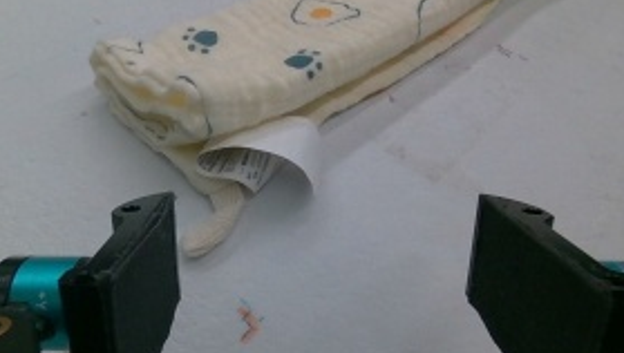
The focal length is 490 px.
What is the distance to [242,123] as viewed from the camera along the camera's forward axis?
163 millimetres

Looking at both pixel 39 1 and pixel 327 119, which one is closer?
pixel 327 119

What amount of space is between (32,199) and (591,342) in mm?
167

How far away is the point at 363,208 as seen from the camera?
0.586 feet

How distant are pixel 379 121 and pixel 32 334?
0.554 ft

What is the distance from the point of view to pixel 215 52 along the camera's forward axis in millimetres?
194

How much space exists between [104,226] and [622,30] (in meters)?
0.284

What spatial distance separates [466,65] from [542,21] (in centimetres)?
6.9

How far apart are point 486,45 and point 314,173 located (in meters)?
0.140

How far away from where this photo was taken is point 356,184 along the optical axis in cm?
18.6

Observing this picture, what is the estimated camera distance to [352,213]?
17.7cm

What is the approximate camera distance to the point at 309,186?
0.182 meters

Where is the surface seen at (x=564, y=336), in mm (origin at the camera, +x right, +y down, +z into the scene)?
(38, 24, 75)

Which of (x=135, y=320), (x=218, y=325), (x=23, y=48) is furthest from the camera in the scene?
(x=23, y=48)

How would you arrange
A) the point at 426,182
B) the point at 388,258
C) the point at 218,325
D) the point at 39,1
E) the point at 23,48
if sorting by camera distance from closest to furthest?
the point at 218,325 → the point at 388,258 → the point at 426,182 → the point at 23,48 → the point at 39,1

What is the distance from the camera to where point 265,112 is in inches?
6.64

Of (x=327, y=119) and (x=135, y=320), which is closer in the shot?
(x=135, y=320)

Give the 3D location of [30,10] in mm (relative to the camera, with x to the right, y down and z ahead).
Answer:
(-140, -83, 236)

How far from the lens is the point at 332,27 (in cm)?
20.7

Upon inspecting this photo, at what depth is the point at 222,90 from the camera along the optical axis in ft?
0.509

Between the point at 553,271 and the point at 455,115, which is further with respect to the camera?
the point at 455,115

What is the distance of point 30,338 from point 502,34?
26.3 cm

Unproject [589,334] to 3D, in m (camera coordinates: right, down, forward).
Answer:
(0.039, 0.022, 0.070)
